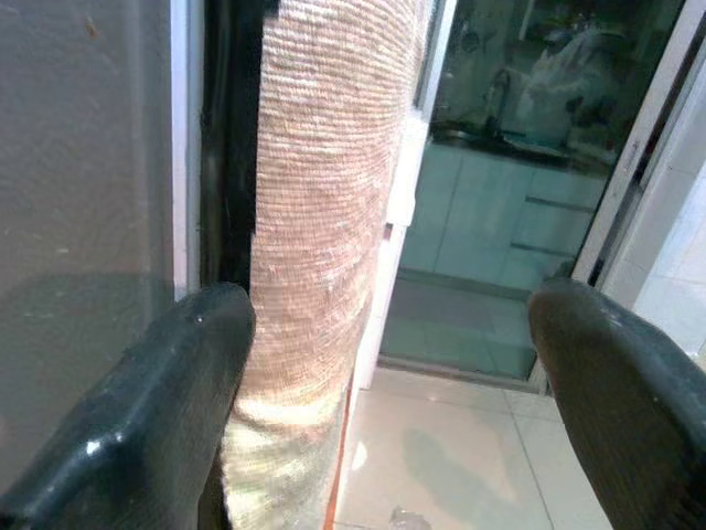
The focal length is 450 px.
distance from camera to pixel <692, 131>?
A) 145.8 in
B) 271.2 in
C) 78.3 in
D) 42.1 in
D

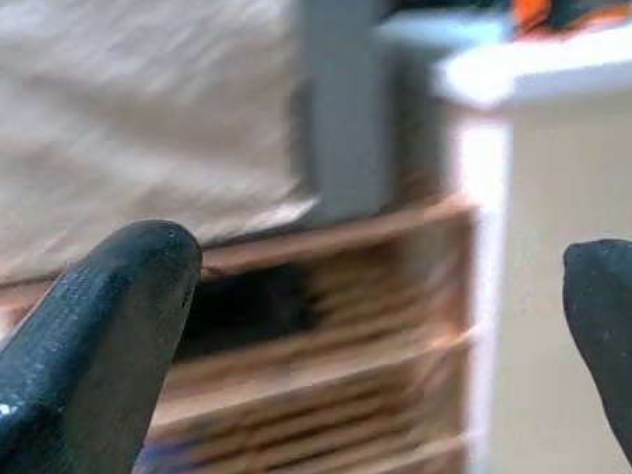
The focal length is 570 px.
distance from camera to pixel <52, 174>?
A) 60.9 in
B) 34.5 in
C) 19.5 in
C

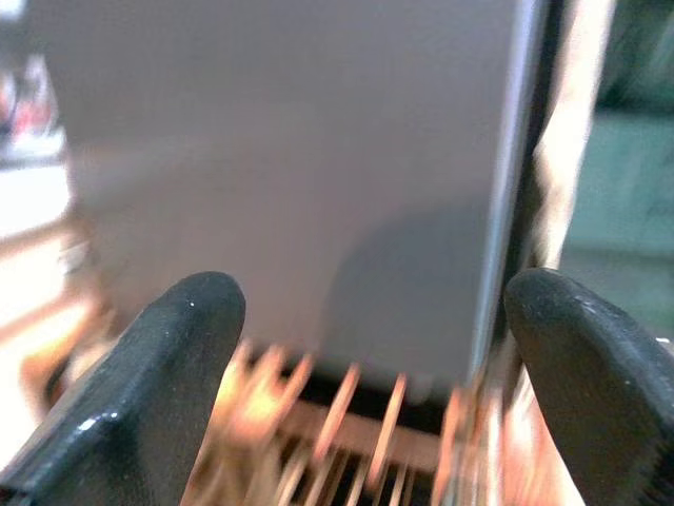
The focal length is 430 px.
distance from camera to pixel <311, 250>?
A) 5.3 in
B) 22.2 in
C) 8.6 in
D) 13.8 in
D

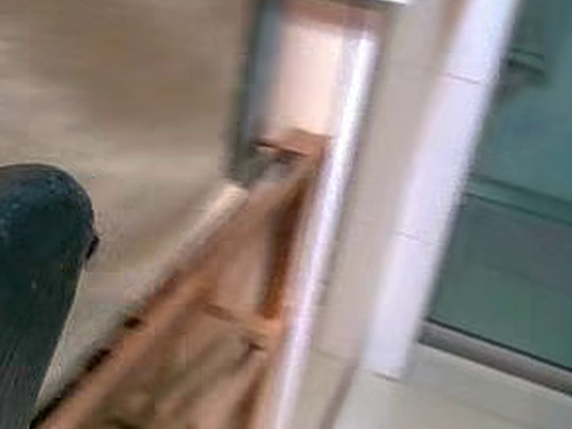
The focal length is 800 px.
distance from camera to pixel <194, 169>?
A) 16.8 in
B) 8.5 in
A

